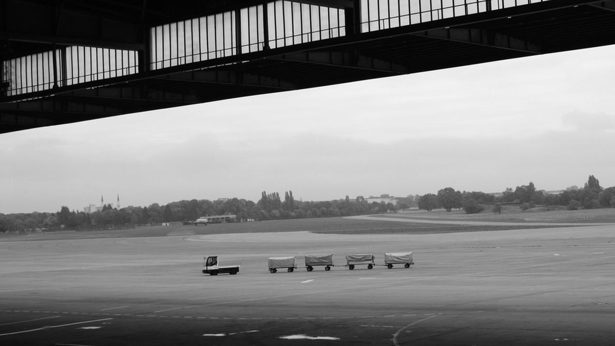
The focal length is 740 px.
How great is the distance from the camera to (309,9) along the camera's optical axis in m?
34.6

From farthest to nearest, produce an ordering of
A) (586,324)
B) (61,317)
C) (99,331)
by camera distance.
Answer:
1. (61,317)
2. (99,331)
3. (586,324)

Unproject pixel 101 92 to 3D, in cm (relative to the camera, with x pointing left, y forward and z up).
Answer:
(1242, 4482, 485)

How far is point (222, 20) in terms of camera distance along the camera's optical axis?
37.6 metres

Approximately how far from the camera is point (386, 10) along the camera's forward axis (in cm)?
3194

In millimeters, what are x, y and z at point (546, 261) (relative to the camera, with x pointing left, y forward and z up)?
(-17241, 52980, -6414)

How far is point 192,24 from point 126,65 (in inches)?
210

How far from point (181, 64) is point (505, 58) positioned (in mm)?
16665

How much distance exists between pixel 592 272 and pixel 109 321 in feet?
90.0

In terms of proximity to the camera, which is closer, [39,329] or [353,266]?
[39,329]

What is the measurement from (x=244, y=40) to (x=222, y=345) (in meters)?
18.2

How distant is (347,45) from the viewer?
107ft

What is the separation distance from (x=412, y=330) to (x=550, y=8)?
502 inches

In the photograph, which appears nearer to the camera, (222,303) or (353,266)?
(222,303)

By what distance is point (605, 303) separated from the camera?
28.6 meters

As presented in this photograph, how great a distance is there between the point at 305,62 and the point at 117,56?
12.3 m

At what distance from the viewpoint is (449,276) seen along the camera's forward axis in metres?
45.5

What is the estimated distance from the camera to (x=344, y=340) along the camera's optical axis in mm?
22852

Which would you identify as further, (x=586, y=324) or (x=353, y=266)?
(x=353, y=266)

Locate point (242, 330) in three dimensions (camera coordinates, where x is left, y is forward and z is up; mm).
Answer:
(2299, 26212, -5580)

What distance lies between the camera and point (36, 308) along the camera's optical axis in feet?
125

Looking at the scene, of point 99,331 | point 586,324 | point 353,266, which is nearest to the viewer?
point 586,324

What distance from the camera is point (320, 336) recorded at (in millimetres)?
23737
